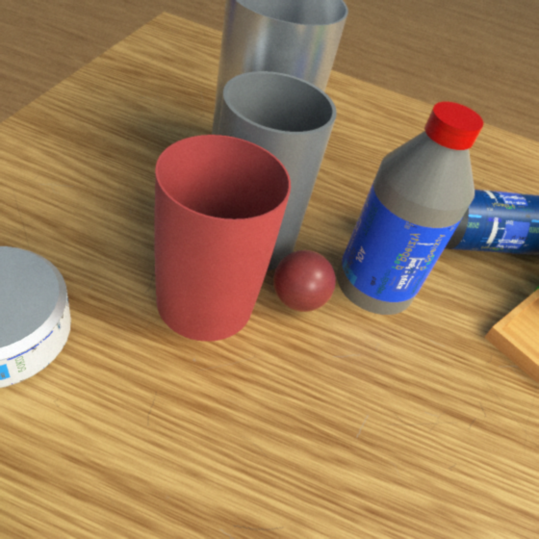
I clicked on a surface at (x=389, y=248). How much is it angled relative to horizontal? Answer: 90 degrees.
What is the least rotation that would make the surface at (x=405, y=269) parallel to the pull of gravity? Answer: 0 degrees.
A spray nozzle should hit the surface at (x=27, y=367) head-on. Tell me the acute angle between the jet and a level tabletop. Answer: 0 degrees.
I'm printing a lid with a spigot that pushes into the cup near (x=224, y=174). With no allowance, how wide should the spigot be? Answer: 7.1 cm.
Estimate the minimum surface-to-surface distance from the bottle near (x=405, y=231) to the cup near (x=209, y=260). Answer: 6.6 cm.
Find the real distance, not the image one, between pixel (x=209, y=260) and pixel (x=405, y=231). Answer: 12.8 cm.
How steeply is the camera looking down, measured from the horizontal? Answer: 46 degrees.
